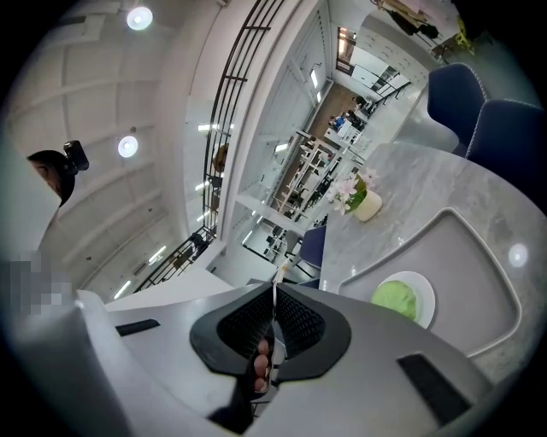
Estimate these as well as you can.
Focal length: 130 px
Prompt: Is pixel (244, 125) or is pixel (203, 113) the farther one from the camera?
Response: Pixel (203, 113)

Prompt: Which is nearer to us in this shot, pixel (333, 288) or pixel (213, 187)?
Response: Pixel (333, 288)

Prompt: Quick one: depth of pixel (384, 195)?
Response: 0.40 m

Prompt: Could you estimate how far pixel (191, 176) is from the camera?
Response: 4.49 m

